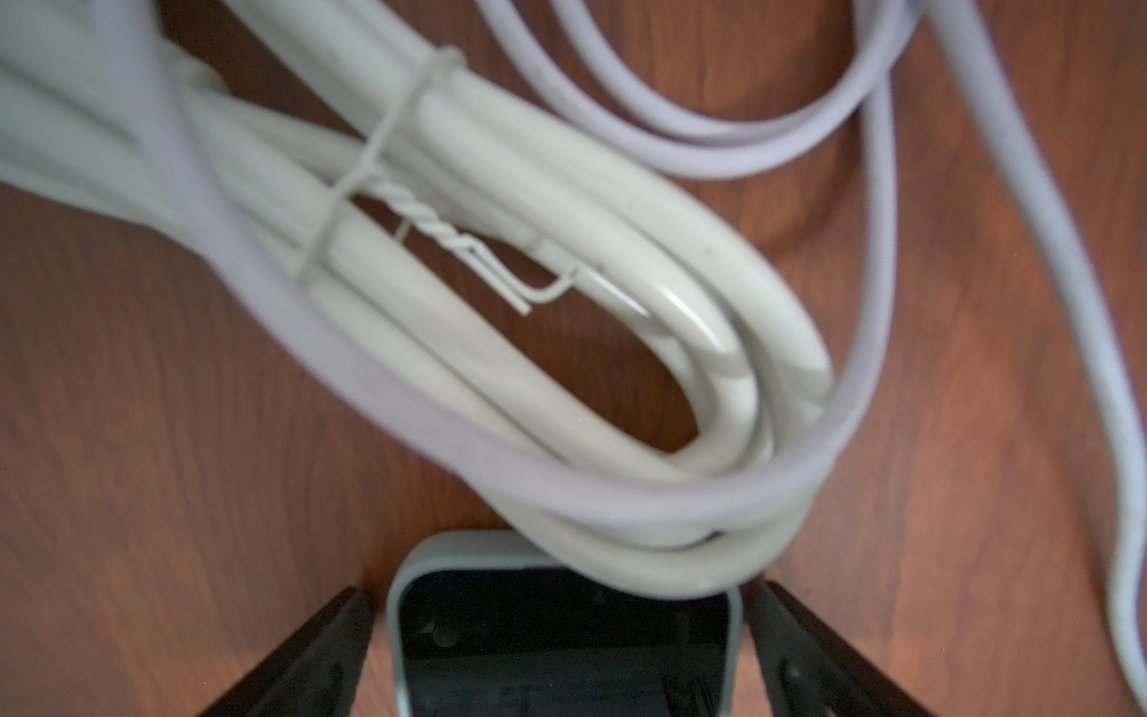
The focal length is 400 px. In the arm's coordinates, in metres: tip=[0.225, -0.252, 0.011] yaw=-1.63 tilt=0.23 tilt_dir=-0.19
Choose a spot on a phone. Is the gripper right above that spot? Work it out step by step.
Phone: pixel (515, 638)
Going straight down, the gripper lands at: (566, 596)
Gap right in the image ≈ -0.012 m
Gap up in the image ≈ -0.004 m
Image right, in the arm's axes = (cos(yaw), sin(yaw)) = (cos(-1.63), sin(-1.63)) = (-0.059, -0.998)
Image up, in the arm's axes = (-sin(yaw), cos(yaw)) = (0.998, -0.059)
Move = gap right × image right + gap up × image up = -0.012 × (-0.059, -0.998) + (-0.004) × (0.998, -0.059) = (-0.003, 0.012) m
Target = tip + move = (0.225, -0.252) + (-0.003, 0.012) = (0.222, -0.240) m
Distance to move = √((-0.003)² + 0.012²) = 0.012 m
Lined up (within 0.02 m)? 0.012 < 0.02, so yes
